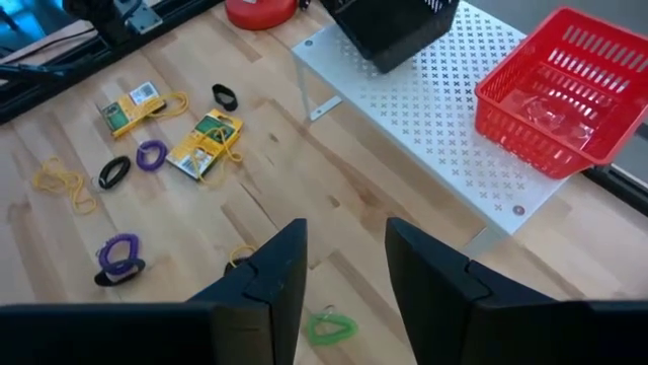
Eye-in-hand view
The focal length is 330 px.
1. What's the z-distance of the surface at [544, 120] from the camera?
approx. 0.324 m
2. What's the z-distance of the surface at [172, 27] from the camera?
approx. 0.667 m
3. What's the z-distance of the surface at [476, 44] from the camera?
approx. 0.385 m
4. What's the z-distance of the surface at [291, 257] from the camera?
approx. 0.076 m
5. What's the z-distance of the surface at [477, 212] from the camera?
approx. 0.299 m
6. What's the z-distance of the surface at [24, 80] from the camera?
approx. 0.564 m
